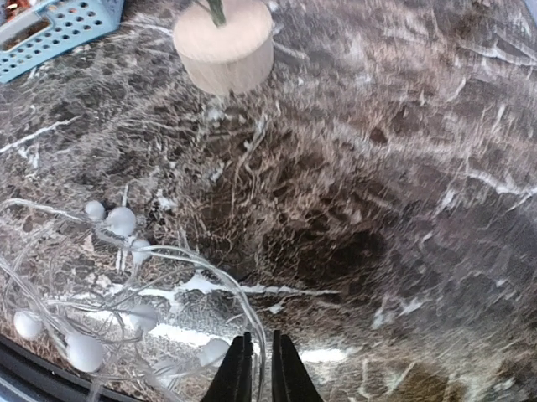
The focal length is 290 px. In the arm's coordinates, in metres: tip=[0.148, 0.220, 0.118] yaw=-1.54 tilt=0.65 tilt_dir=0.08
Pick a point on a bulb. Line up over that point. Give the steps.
Bulb: pixel (85, 349)
Spot straight below the gripper: (261, 347)
Offset right in the picture ≈ -0.160 m
Offset up in the picture ≈ -0.053 m
Picture right, in the arm's axes = (cos(yaw), sin(yaw)) = (cos(-1.54), sin(-1.54)) = (0.031, -1.000)
Picture up, in the arm's axes = (-sin(yaw), cos(yaw)) = (1.000, 0.031)
Move = offset right × picture right + offset up × picture up = -0.160 × (0.031, -1.000) + (-0.053) × (1.000, 0.031) = (-0.058, 0.158) m
Target = tip + move = (0.148, 0.220) + (-0.058, 0.158) = (0.090, 0.378) m
Distance to move = √((-0.058)² + 0.158²) = 0.168 m
Lined up before the move (within 0.02 m)? 0.168 ≥ 0.02, so no
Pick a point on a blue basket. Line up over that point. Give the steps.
Blue basket: pixel (77, 21)
Spot straight below the gripper: (261, 347)
Offset right in the picture ≈ -0.190 m
Offset up in the picture ≈ 0.259 m
Picture right, in the arm's axes = (cos(yaw), sin(yaw)) = (cos(-1.54), sin(-1.54)) = (0.031, -1.000)
Picture up, in the arm's axes = (-sin(yaw), cos(yaw)) = (1.000, 0.031)
Move = offset right × picture right + offset up × picture up = -0.190 × (0.031, -1.000) + 0.259 × (1.000, 0.031) = (0.253, 0.198) m
Target = tip + move = (0.148, 0.220) + (0.253, 0.198) = (0.401, 0.418) m
Distance to move = √(0.253² + 0.198²) = 0.321 m
Lined up before the move (within 0.02 m)? 0.321 ≥ 0.02, so no
